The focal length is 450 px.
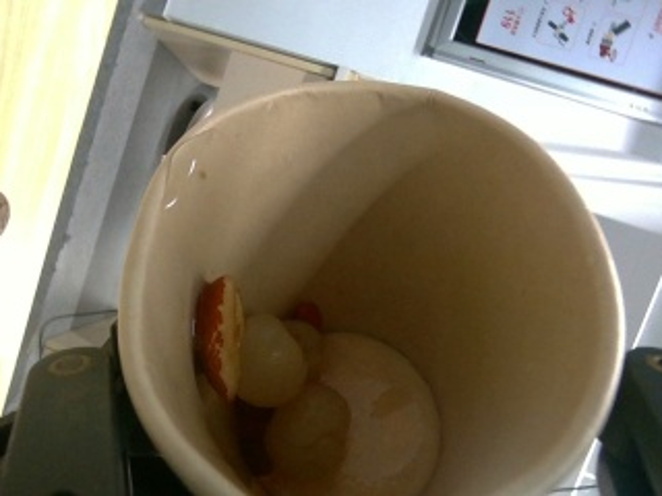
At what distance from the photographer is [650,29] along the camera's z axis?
1.307m

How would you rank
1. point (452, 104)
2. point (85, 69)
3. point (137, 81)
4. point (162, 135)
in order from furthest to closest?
point (162, 135), point (137, 81), point (85, 69), point (452, 104)

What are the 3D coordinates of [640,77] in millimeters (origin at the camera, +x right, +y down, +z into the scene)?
(877, -486, 1326)

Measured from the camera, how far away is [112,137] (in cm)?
145.6

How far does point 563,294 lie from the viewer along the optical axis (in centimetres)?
8.1

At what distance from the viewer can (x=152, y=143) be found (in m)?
1.726

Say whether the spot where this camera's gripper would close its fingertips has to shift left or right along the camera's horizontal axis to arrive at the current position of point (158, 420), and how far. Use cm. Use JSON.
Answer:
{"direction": "left", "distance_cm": 2.5}

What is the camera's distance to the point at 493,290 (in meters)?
0.100

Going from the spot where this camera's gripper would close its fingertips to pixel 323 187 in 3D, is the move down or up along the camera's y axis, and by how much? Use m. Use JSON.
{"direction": "up", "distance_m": 0.022}

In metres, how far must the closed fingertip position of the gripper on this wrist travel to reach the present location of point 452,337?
0.038

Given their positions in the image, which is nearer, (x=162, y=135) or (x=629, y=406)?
(x=629, y=406)

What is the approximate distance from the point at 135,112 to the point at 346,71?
2.488ft

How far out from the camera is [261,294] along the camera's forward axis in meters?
0.135

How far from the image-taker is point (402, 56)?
1.367 metres

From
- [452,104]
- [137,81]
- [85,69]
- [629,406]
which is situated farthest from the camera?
[137,81]

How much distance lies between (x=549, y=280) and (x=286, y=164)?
59 millimetres

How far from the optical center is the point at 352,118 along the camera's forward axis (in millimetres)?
98

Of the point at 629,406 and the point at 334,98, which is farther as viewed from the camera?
the point at 334,98

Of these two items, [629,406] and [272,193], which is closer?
[629,406]

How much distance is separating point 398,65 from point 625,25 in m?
0.633

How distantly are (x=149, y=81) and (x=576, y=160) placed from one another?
1465 millimetres

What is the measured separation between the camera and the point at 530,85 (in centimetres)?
134.5

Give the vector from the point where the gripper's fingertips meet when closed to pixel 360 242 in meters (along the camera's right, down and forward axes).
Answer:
(0.007, -0.008, 0.025)

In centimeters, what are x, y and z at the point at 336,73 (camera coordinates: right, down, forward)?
(1.4, -54.0, 138.8)

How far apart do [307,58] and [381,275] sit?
4.560 ft

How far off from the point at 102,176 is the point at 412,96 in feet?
5.272

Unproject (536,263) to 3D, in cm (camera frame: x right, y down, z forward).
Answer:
(3.9, 0.3, 8.8)
